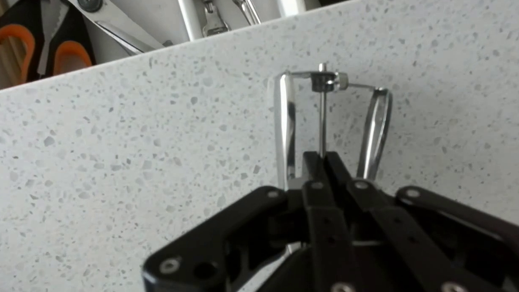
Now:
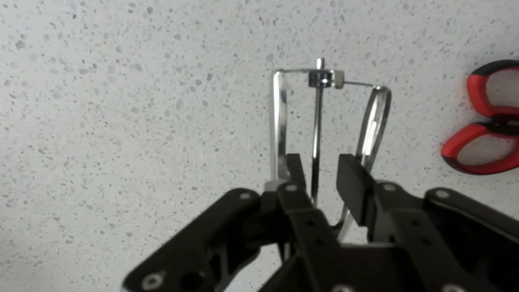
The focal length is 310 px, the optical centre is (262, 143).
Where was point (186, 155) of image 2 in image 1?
hidden
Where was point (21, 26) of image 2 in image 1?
[52, 121]
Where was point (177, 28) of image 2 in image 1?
[223, 118]
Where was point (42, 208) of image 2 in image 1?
out of view
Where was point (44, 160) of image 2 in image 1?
[61, 269]
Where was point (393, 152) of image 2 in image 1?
hidden
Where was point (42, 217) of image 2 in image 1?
out of view
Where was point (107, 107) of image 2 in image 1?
[139, 207]
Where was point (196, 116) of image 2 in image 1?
hidden
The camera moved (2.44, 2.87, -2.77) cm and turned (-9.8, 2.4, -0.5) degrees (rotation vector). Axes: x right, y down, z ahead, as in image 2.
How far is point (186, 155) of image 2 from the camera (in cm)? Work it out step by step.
Match in image 1: hidden, so can't triangulate
Depth by eye ≈ 22.2 cm
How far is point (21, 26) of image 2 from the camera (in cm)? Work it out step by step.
Match in image 1: (52, 121)
Lens distortion: small
Without the rotation = (52, 121) rotated by (9.8, -2.4, 0.5) degrees = (27, 63)
Disparity in y = 63 - 26 = 37 px
Pixels from centre = 63 - 143 = -80 px
Depth = (focal length * move down - pixels from centre * move ahead) / disparity = (310 * 2.87 - (-80) * (-2.77)) / 37 = (889.7 - 221.6) / 37 = 668.1 / 37 = 18.1 cm
